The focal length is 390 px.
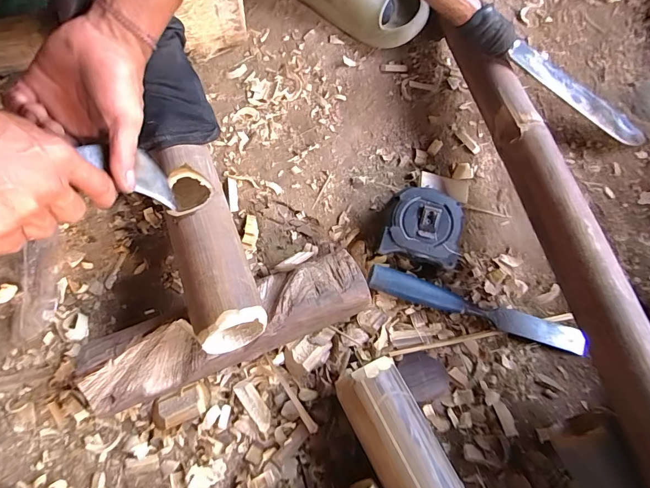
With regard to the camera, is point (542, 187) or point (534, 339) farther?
point (534, 339)

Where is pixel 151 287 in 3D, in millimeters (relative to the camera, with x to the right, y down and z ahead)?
(-187, 46, 416)

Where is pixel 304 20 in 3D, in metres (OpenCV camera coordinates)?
(-0.029, -0.317, 0.537)

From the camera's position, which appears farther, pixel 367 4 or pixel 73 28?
pixel 367 4

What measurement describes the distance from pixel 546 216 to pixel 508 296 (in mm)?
106

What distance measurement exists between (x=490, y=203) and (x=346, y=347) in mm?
236

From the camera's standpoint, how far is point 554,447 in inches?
14.74

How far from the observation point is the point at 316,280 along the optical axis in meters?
0.380

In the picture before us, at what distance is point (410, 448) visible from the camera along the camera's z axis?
1.072ft

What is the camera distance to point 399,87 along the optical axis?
19.87 inches

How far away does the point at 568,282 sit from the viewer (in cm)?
35.6

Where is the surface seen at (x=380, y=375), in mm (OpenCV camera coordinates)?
(48, 114, 348)

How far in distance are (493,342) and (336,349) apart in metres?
0.165

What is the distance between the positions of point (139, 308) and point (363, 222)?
0.261 meters

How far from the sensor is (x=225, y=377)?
1.300ft

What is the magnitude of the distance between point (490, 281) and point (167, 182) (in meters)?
0.355

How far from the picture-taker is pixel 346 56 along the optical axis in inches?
20.50

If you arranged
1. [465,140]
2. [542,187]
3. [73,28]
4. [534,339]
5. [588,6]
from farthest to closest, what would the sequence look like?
[588,6], [465,140], [534,339], [542,187], [73,28]

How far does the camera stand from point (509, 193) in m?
0.461

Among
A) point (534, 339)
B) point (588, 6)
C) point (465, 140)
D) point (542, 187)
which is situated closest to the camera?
point (542, 187)

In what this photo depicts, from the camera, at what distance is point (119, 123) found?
12.01 inches

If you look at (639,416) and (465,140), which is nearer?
(639,416)

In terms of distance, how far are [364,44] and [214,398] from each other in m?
0.474
